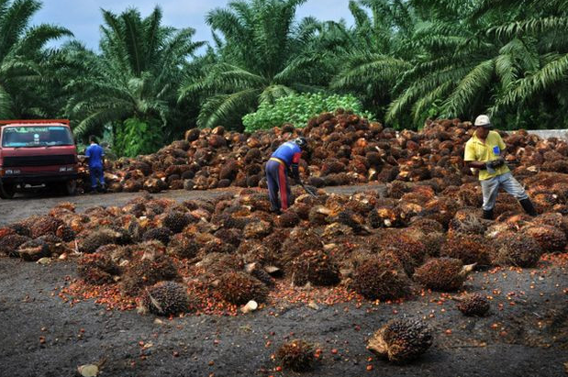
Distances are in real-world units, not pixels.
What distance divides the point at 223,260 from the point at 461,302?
256 cm

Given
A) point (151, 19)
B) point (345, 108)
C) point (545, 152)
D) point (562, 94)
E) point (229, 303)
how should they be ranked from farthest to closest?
point (151, 19), point (345, 108), point (562, 94), point (545, 152), point (229, 303)

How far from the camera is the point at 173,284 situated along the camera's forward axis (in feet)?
18.8

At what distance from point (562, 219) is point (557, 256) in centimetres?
95

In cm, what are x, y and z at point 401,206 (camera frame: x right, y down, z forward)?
(182, 28, 907)

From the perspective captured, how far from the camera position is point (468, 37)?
20.6 metres

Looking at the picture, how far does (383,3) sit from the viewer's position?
2746cm

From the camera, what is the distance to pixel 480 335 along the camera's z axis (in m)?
5.04

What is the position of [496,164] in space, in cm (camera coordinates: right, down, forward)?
(305, -34, 840)

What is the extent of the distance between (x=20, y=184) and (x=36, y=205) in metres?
2.64

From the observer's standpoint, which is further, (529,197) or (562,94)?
(562,94)

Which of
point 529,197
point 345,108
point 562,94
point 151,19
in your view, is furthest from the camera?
point 151,19

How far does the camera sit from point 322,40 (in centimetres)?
2792

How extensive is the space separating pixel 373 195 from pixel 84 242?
16.6 feet

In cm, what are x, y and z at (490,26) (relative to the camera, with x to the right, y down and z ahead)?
(671, -528, 1899)

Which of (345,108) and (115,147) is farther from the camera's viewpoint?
(115,147)

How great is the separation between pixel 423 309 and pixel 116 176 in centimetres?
1412

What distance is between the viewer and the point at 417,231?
24.2 feet

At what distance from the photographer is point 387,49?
28.0 meters

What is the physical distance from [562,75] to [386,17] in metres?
12.8

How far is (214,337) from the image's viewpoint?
506cm

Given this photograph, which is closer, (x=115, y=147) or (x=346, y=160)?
(x=346, y=160)

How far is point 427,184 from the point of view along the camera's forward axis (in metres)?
13.0
